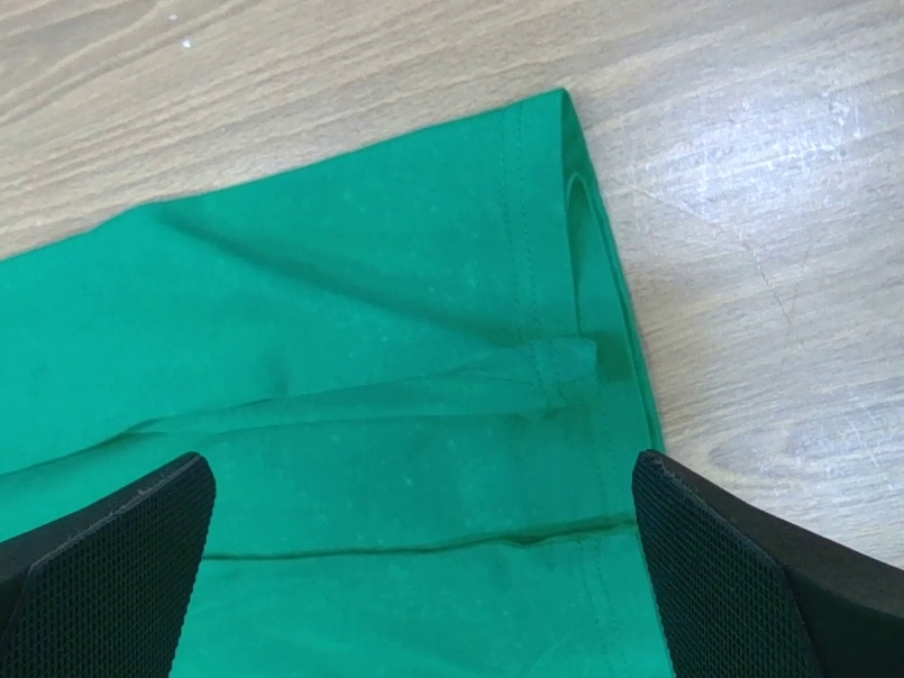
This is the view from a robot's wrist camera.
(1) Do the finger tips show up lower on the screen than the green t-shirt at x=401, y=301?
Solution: Yes.
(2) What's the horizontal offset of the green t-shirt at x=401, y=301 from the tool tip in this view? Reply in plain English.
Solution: Taken left-right from the claw, the green t-shirt at x=401, y=301 is located 1.0cm left.
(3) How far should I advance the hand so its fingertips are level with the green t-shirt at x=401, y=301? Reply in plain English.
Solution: In the gripper's forward direction, the gap from the tips to the green t-shirt at x=401, y=301 measures 10.8cm.
